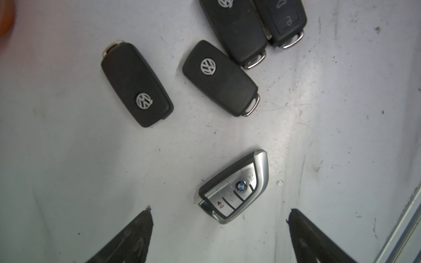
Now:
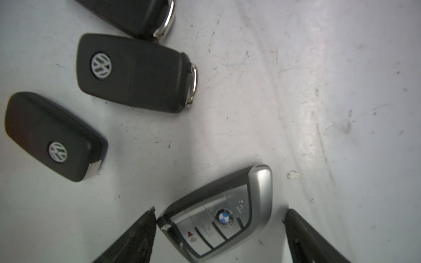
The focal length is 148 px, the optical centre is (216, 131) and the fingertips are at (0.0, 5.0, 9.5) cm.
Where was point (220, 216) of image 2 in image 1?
[238, 186]
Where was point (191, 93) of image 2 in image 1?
[250, 110]
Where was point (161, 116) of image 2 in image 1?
[220, 111]
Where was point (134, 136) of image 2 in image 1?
[193, 114]
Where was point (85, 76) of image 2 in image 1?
[192, 65]
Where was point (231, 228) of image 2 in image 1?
[246, 192]
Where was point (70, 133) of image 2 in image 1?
[159, 93]
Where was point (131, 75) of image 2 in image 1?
[223, 82]
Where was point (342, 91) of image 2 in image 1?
[322, 149]
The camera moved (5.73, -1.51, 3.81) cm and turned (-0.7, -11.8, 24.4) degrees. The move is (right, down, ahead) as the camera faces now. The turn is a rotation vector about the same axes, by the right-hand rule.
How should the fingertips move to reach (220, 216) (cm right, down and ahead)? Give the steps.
In image 1: (238, 186)
Lens distortion: small
Corrected for the turn = (238, 186) rotated by (0.7, 11.8, -24.4) degrees = (292, 166)
Disparity in x = 292 − 220 = 72 px
Pixels from centre = 292 − 216 = 76 px
Depth = (focal length × move right − pixels from centre × move ahead) / disparity = (148 × 5.73 − 76 × 3.81) / 72 = (848.04 − 289.56) / 72 = 558.48 / 72 = 7.8 cm
Right of the camera ≈ 0.2 cm
Down from the camera ≈ 4.2 cm
Offset = (right, down, depth) − fingertips = (0.2, 4.2, 7.8) − (0.0, 5.0, 9.5) = (0.2, -0.8, -1.7) cm
If I closed now, would that point be between the fingertips? maybe
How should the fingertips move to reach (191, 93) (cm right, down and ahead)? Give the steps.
In image 1: (250, 110)
Lens distortion: small
Corrected for the turn = (250, 110) rotated by (0.7, 11.8, -24.4) degrees = (270, 87)
Disparity in x = 270 − 191 = 79 px
Pixels from centre = 270 − 216 = 54 px
Depth = (focal length × move right − pixels from centre × move ahead) / disparity = (148 × 5.73 − 54 × 3.81) / 79 = (848.04 − 205.74) / 79 = 642.3 / 79 = 8.1 cm
Right of the camera = (x − centre x) × depth / focal length = (191 − 216) × 8.1 / 148 = -1.4 cm
Down from the camera = (y − centre y) × depth / focal length = (93 − 131) × 8.1 / 148 = -2.1 cm
Offset = (right, down, depth) − fingertips = (-1.4, -2.1, 8.1) − (0.0, 5.0, 9.5) = (-1.4, -7.1, -1.4) cm
If I closed now, would that point be between the fingertips? no
